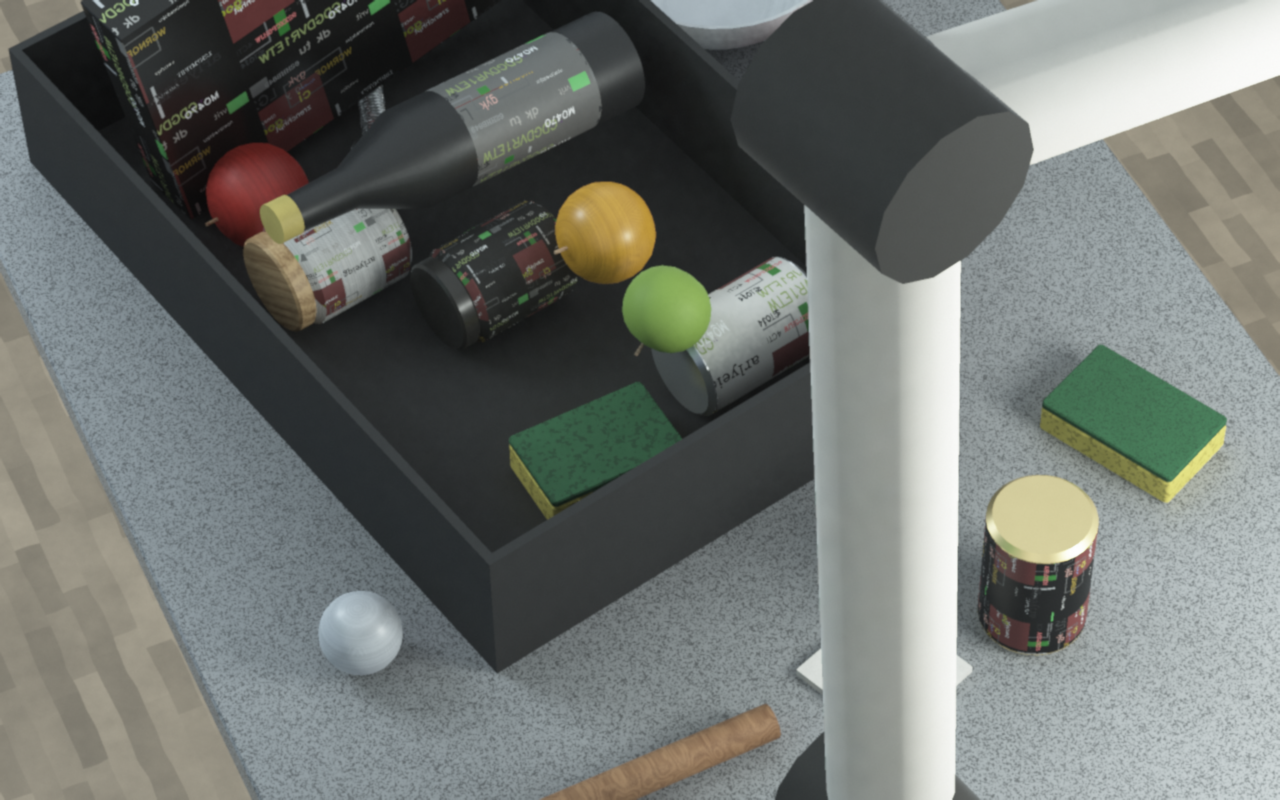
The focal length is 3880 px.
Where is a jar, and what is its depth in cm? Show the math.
Location: (328, 266)
Endpoints: (255, 288), (408, 237)
Apparent span = sqrt((408 - 255)^2 + (288 - 237)^2) = 161 px
Actual span: about 11.8 cm
Depth = focal length * actual span / apparent span = 3880 * 11.8 / 161 = 284.4 cm
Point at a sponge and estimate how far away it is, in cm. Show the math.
Location: (589, 447)
Endpoints: (522, 482), (655, 402)
Apparent span = sqrt((655 - 522)^2 + (482 - 402)^2) = 155 px
Actual span: about 11.0 cm
Depth = focal length * actual span / apparent span = 3880 * 11.0 / 155 = 275.4 cm
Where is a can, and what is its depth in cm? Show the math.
Location: (1037, 564)
Endpoints: (1025, 654), (1047, 475)
Apparent span = sqrt((1047 - 1025)^2 + (654 - 475)^2) = 180 px
Actual span: about 12.6 cm
Depth = focal length * actual span / apparent span = 3880 * 12.6 / 180 = 271.6 cm
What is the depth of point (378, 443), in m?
2.588
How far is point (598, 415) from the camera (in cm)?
271.2
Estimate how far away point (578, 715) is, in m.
2.591
